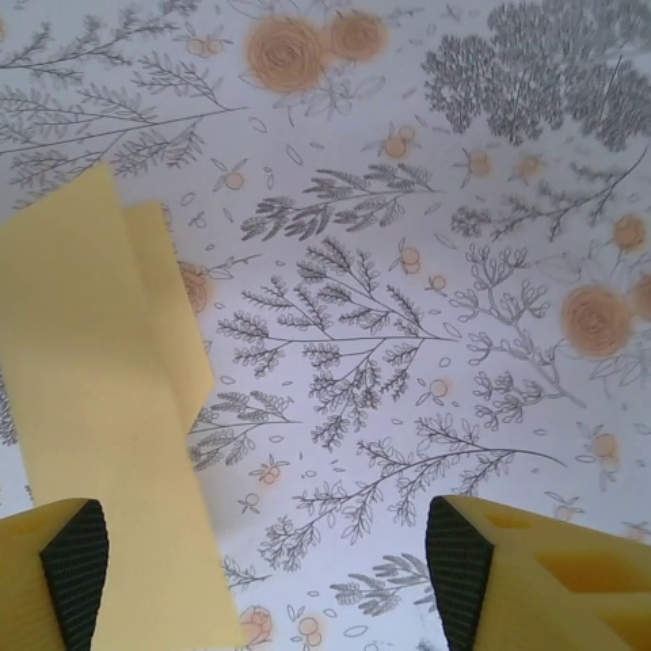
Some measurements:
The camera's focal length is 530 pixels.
Which direction and how far sideways to align the fingertips with the yellow paper @ 183,358?
[1] left 3.7 centimeters [2] right 3.7 centimeters
1
How far in the gripper's pointing direction does the yellow paper @ 183,358 lie beyond the fingertips?
[1] 15.5 centimeters [2] 22.6 centimeters
1
